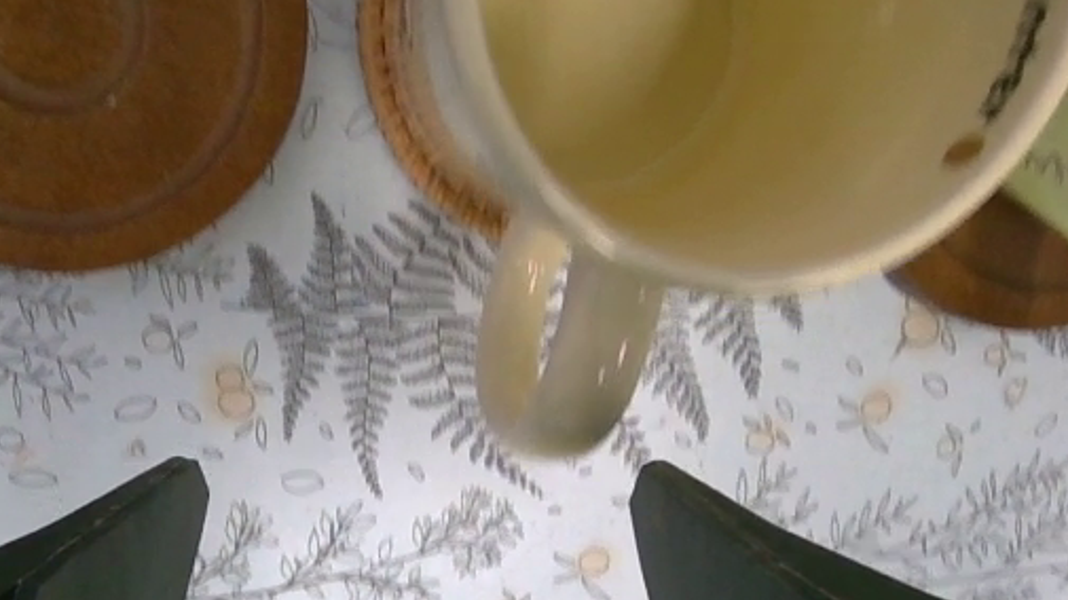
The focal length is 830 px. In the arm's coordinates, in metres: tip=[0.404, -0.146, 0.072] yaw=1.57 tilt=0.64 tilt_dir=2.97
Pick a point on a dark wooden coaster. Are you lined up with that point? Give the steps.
Dark wooden coaster: at (43, 51)
Spot straight below the gripper: (389, 389)
Gap right in the image ≈ -0.074 m
Gap up in the image ≈ 0.078 m
Image right, in the arm's axes = (cos(yaw), sin(yaw)) = (cos(1.57), sin(1.57)) = (0.001, 1.000)
Image up, in the arm's axes = (-sin(yaw), cos(yaw)) = (-1.000, 0.001)
Move = gap right * image right + gap up * image up = -0.074 * (0.001, 1.000) + 0.078 * (-1.000, 0.001) = (-0.078, -0.074) m
New position = tip + move = (0.404, -0.146) + (-0.078, -0.074) = (0.326, -0.220) m
Length of the move = sqrt((-0.078)^2 + (-0.074)^2) = 0.108 m
Lined up (within 0.02 m)? 0.108 >= 0.02, so no
